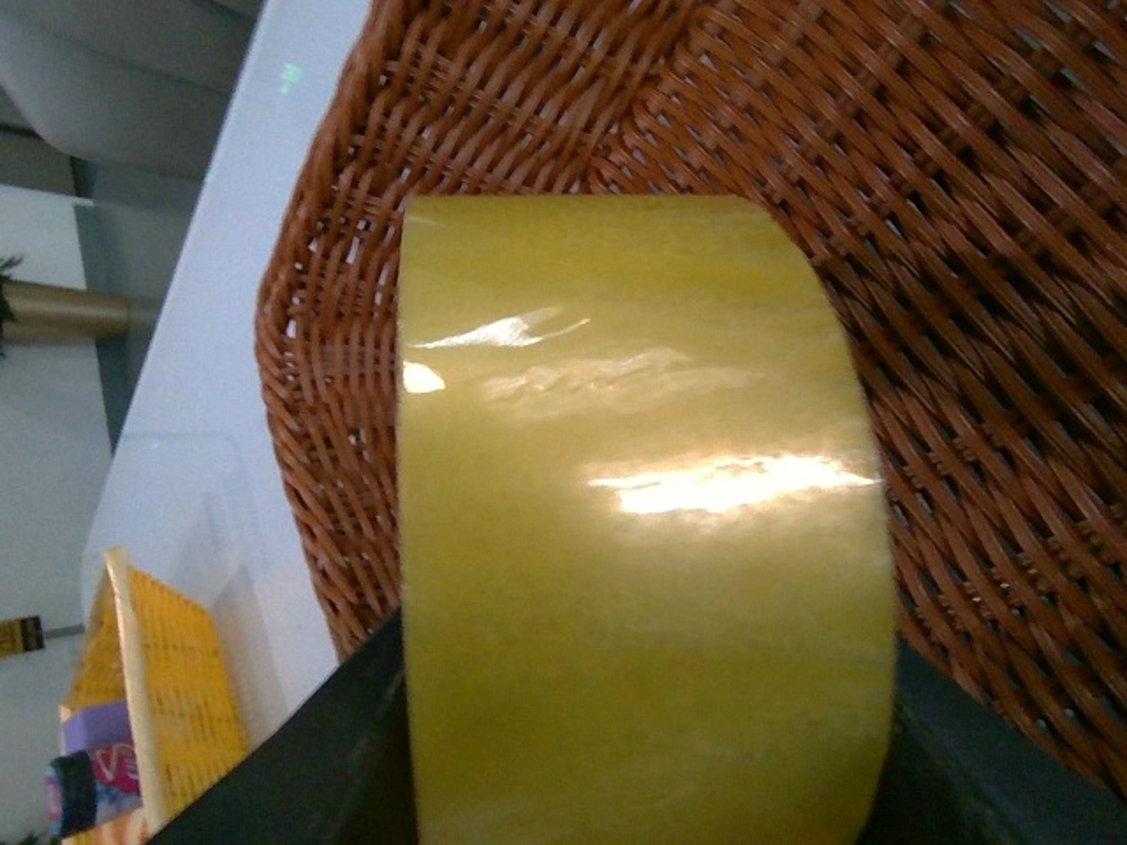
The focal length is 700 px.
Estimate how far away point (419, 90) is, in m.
0.171
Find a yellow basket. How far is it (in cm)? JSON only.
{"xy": [150, 652], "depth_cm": 38.7}
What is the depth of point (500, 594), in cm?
6.3
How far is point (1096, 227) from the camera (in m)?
0.111
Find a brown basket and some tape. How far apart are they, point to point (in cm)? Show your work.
Brown basket: at (937, 145), depth: about 12.7 cm
Tape: at (647, 571), depth: about 6.4 cm
Offset across the image: about 8.9 cm
Depth offset = 12.7 - 6.4 = 6.3 cm
Straight-line distance = sqrt(offset across the image^2 + depth offset^2) = sqrt(8.9^2 + 6.3^2) = 10.9 cm
